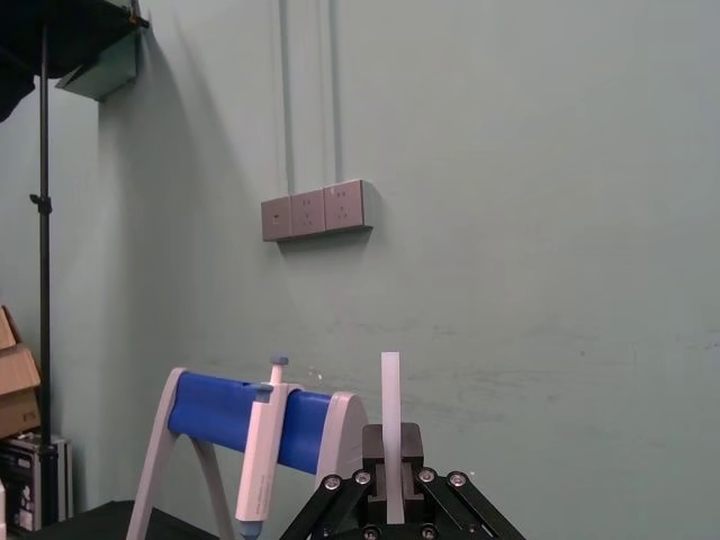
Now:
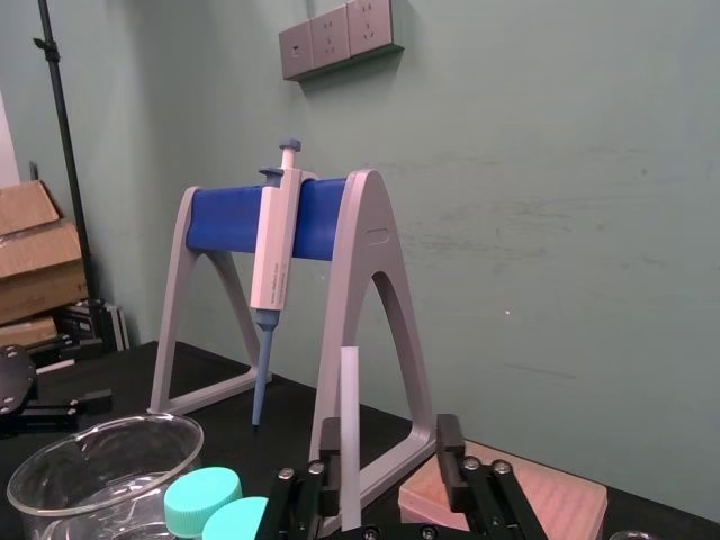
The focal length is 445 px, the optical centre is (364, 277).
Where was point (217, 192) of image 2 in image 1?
[203, 380]
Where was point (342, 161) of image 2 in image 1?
[315, 317]
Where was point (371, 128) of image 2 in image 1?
[343, 291]
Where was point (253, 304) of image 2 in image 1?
[239, 516]
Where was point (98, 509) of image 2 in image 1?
out of view
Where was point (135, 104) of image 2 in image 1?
[115, 240]
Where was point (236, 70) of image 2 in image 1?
[218, 224]
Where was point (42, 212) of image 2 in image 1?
[1, 337]
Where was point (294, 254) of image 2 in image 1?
[278, 462]
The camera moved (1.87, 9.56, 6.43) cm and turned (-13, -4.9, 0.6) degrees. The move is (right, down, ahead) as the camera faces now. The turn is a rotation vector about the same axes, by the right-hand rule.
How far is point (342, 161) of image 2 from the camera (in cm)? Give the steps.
In image 1: (315, 317)
Lens distortion: small
Corrected for the turn = (315, 317) rotated by (13, 4.9, -0.6) degrees = (353, 216)
Disparity in y = 216 - 161 = 55 px
Pixels from centre = 216 - 277 = -61 px
Depth = (focal length * move down - pixels from centre * move ahead) / disparity = (445 * 9.56 - (-61) * 6.43) / 55 = (4254.2 - (-392.23)) / 55 = 4646.43 / 55 = 84.5 cm
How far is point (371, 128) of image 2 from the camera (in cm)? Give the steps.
In image 1: (343, 291)
Lens distortion: small
Corrected for the turn = (343, 291) rotated by (13, 4.9, -0.6) degrees = (381, 189)
Disparity in y = 189 - 128 = 61 px
Pixels from centre = 189 - 277 = -88 px
Depth = (focal length * move down - pixels from centre * move ahead) / disparity = (445 * 9.56 - (-88) * 6.43) / 61 = (4254.2 - (-565.84)) / 61 = 4820.04 / 61 = 79.0 cm
